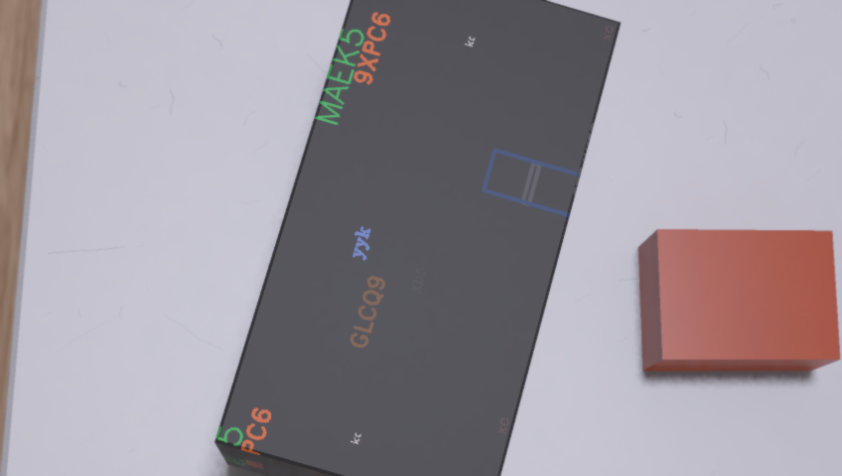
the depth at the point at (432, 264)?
0.366 m
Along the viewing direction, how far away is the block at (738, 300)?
0.425 m
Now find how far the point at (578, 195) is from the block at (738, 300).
0.056 m
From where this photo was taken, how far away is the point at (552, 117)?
0.375 m
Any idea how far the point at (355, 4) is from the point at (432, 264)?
0.065 m
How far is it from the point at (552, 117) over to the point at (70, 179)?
0.145 m
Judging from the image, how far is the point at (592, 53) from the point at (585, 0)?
0.090 m
